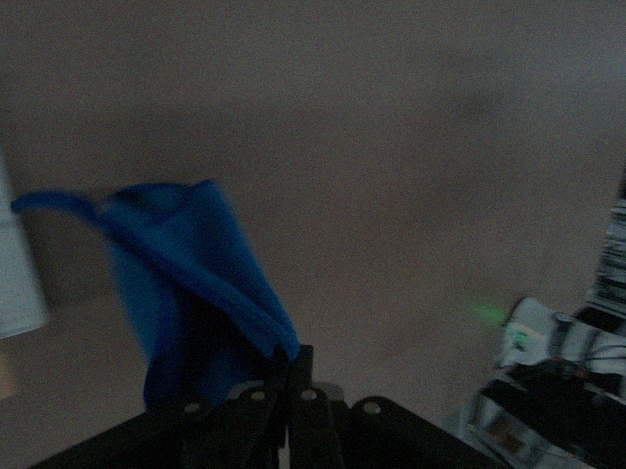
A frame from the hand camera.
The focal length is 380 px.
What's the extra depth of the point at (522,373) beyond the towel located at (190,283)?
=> The point at (522,373) is farther by 109.1 centimetres.
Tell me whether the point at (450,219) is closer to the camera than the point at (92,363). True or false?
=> false
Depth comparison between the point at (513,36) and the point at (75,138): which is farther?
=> It's the point at (513,36).
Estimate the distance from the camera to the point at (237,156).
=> 45.7 centimetres.
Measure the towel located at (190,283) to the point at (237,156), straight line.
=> ~32.1 centimetres
